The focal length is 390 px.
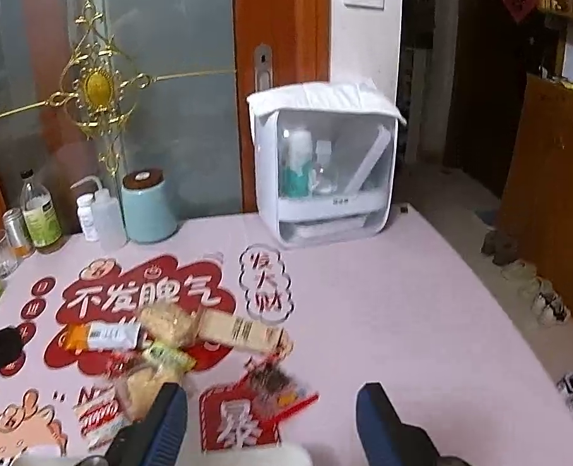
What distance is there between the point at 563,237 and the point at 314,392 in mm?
1850

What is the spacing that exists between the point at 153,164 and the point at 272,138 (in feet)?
1.085

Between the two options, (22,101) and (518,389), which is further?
(22,101)

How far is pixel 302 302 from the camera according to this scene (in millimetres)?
615

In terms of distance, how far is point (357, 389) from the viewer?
467 millimetres

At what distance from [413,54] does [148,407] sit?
3228mm

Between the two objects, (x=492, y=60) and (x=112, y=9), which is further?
(x=492, y=60)

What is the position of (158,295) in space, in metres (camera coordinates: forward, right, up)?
(0.627, -0.218, -0.103)

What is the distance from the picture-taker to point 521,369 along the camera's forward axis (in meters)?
0.479

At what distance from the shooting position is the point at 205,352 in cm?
52.0

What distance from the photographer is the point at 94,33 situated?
0.641 metres

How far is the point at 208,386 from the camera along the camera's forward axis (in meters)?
0.468

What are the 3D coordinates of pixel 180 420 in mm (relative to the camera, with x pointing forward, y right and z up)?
(101, -31, -54)

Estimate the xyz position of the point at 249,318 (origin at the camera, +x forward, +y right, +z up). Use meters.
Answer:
(0.581, -0.056, -0.132)

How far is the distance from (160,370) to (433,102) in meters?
3.323

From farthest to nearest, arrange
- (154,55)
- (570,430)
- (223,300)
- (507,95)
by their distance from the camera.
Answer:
1. (507,95)
2. (154,55)
3. (223,300)
4. (570,430)

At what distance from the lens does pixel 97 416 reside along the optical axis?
0.399 metres

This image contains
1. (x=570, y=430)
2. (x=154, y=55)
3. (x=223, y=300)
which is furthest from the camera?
(x=154, y=55)

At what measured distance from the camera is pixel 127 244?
2.526ft

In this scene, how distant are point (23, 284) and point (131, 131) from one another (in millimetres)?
395

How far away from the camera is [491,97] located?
2628 mm

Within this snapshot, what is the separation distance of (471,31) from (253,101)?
2.958 metres

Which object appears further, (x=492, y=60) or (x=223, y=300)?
(x=492, y=60)
